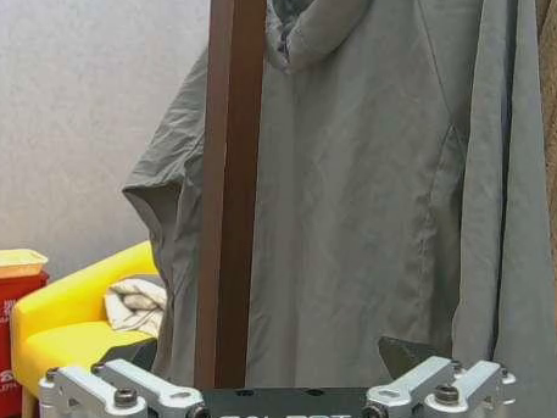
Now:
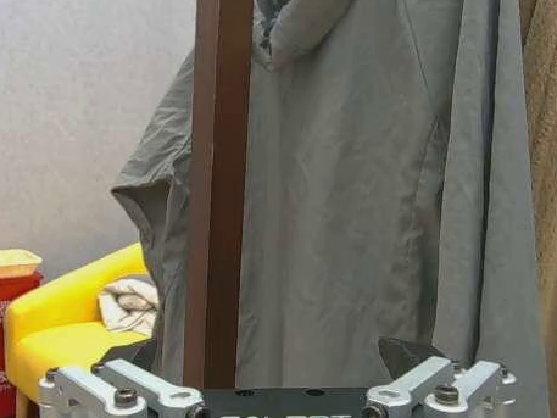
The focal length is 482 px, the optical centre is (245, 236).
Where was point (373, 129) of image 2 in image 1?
[388, 132]
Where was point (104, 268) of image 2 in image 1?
[110, 268]
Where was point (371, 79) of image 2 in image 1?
[386, 83]
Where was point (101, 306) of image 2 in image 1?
[107, 305]
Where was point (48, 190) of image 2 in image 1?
[54, 190]
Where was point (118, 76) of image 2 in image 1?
[124, 77]
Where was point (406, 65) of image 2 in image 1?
[421, 69]
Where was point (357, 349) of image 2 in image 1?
[372, 344]
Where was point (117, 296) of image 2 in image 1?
[123, 296]
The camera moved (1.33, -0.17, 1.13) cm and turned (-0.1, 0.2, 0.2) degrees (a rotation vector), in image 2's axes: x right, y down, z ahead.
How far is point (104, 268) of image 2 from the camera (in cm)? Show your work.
Same point in image 1: (110, 268)
Lens distortion: small
Without the rotation = (110, 268) rotated by (0.1, -0.2, -0.2) degrees = (108, 268)
Disparity in x = 108 - 104 = 4 px, too small to triangulate
Depth ≈ 191.5 cm
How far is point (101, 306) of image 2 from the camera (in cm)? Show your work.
Same point in image 1: (107, 305)
Lens distortion: small
Without the rotation = (107, 305) rotated by (0.1, -0.2, -0.2) degrees = (105, 305)
Disparity in x = 105 - 101 = 4 px, too small to triangulate
Depth ≈ 183.1 cm
